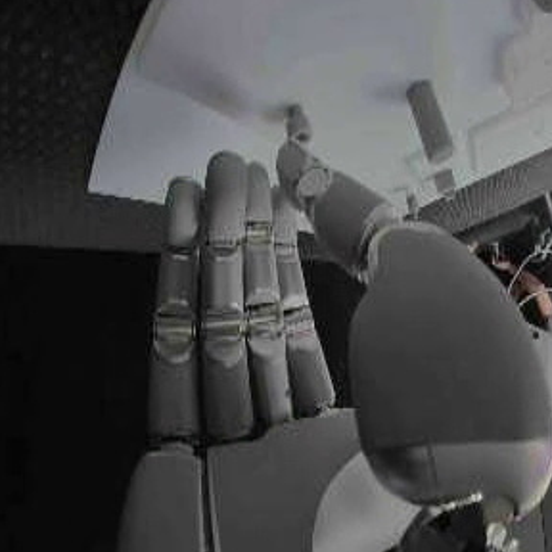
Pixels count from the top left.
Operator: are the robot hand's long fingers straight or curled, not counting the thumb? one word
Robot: Straight
Operator: Answer this for the image: the point at (240, 137) closer to the camera than the point at (344, 39)? True or false?
Robot: false
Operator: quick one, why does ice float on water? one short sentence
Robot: Ice floats because it is less dense than liquid water.
Operator: what is distance of the point at (353, 112) to the camera
Robot: 0.137 meters
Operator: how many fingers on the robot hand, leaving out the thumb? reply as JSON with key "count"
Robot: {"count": 4}
Operator: what is the distance from camera to the point at (133, 317) minus the distance to the point at (207, 20)
Robot: 0.206 meters
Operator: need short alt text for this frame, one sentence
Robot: A grey robotic hand reaches toward a pale surface with a grey cylinder on it.
Operator: Checking: how far is the peg at (430, 121) from my camera right now?
Robot: 0.109 meters
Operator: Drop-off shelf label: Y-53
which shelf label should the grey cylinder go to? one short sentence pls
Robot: The grey cylinder should go to the shelf labelled Y-53.
